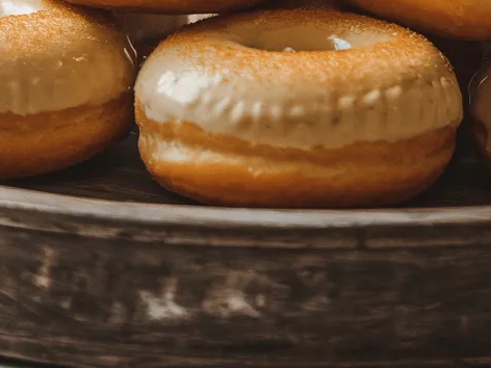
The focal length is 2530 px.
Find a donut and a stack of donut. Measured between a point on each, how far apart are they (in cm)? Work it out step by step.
Donut: pixel (296, 111), depth ≈ 68.0 cm
Stack of donut: pixel (356, 14), depth ≈ 73.7 cm
Difference in the image plane ≈ 2.8 cm
Depth difference = 73.7 − 68.0 = 5.7 cm
Distance = √(difference in the image plane² + depth difference²) = √(2.8² + 5.7²) = 6.4 cm
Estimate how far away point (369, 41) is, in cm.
71.4
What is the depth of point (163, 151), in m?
0.70
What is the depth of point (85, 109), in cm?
71.2
